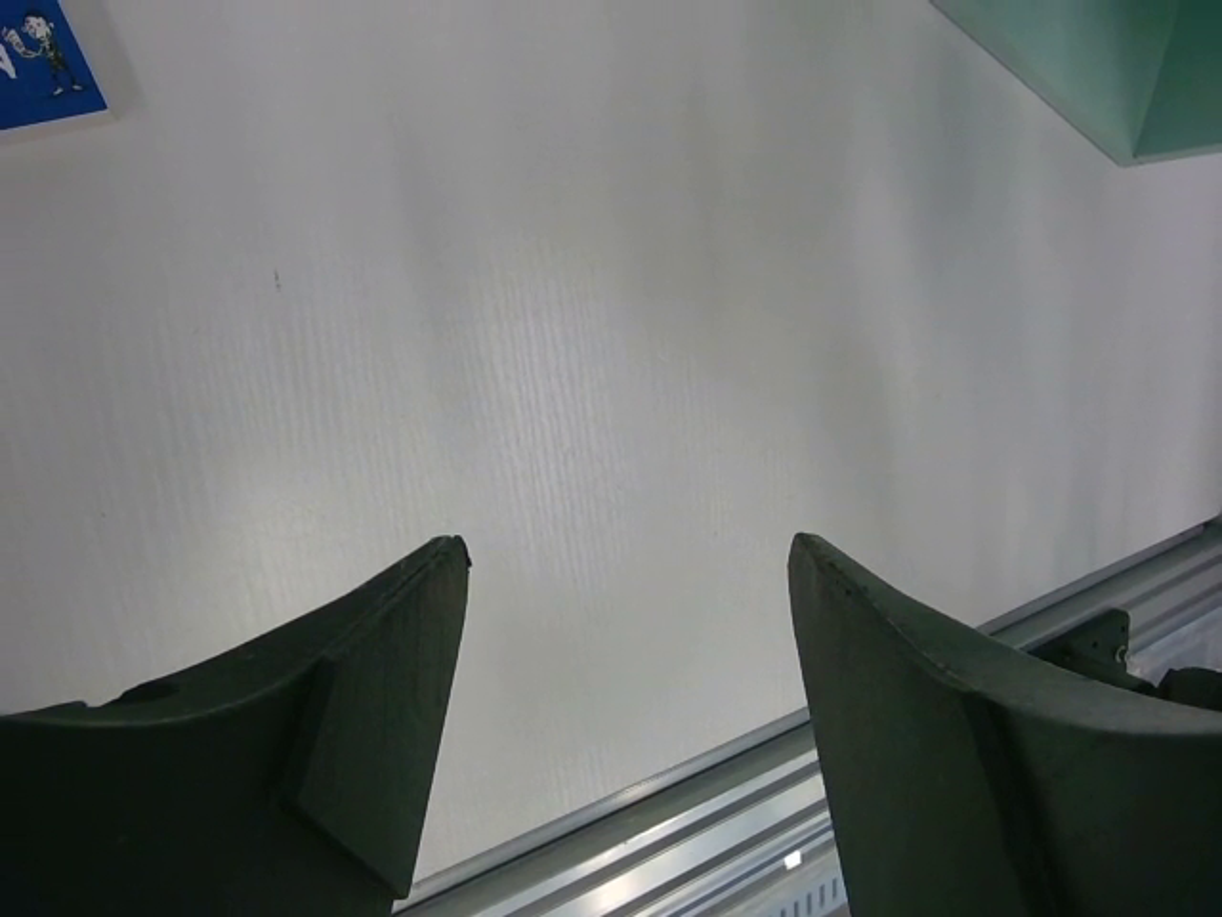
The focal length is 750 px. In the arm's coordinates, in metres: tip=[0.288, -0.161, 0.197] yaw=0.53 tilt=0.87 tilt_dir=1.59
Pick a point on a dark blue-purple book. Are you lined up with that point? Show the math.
Dark blue-purple book: at (48, 86)
Where the gripper would land, going straight down: (409, 452)
Gap right in the picture ≈ -0.105 m
Gap up in the picture ≈ 0.117 m
Picture right, in the arm's axes = (cos(yaw), sin(yaw)) = (cos(0.53), sin(0.53)) = (0.863, 0.506)
Picture up, in the arm's axes = (-sin(yaw), cos(yaw)) = (-0.506, 0.863)
Move = gap right × picture right + gap up × picture up = -0.105 × (0.863, 0.506) + 0.117 × (-0.506, 0.863) = (-0.150, 0.048) m
Target = tip + move = (0.288, -0.161) + (-0.150, 0.048) = (0.138, -0.113) m
Distance to move = √((-0.150)² + 0.048²) = 0.157 m
Lined up (within 0.02 m)? 0.157 ≥ 0.02, so no
